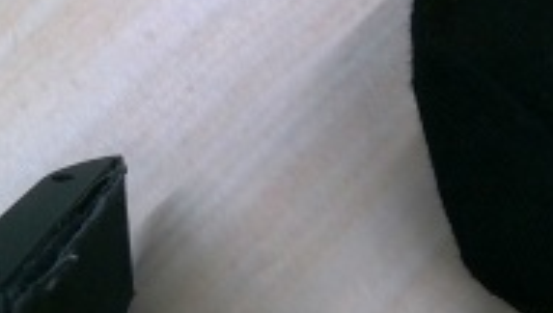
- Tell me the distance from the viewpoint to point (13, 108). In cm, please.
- 11.8 centimetres
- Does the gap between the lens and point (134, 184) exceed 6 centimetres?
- yes
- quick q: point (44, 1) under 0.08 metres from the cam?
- no
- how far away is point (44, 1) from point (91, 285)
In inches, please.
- 2.6 inches
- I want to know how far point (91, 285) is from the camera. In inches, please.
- 3.2 inches
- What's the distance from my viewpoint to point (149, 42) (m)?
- 0.120 metres
